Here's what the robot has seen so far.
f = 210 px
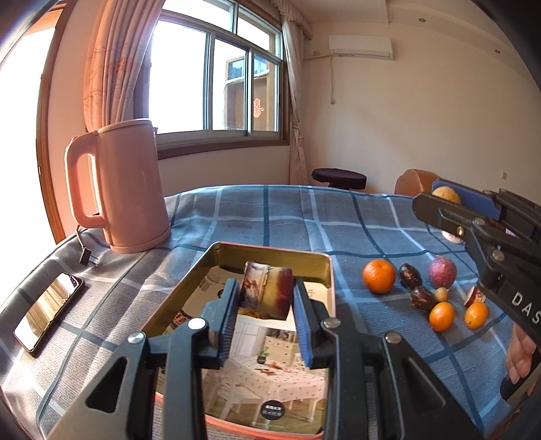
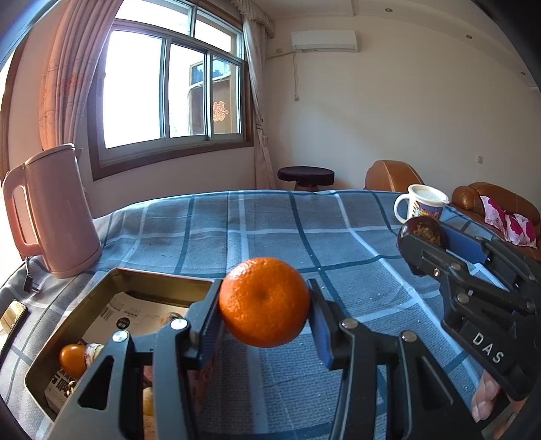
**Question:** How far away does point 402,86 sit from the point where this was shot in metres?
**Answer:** 1.517 m

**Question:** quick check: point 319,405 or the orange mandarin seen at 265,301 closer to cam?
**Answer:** the orange mandarin seen at 265,301

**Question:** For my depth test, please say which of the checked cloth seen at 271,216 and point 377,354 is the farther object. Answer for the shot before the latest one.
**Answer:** the checked cloth seen at 271,216

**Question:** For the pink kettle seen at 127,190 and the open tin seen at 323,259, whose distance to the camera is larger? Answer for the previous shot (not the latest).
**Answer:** the pink kettle

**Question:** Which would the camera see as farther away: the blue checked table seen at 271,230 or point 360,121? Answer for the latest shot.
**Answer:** point 360,121

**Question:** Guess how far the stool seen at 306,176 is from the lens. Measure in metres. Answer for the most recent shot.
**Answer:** 1.925 m

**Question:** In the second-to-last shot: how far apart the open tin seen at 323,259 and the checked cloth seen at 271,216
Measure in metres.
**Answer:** 0.189 m

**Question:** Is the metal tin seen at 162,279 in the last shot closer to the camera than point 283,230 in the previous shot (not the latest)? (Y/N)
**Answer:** Y

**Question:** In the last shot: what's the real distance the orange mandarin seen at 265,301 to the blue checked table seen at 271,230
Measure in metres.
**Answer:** 0.281 m

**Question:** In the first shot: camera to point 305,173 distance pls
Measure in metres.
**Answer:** 2.412 m

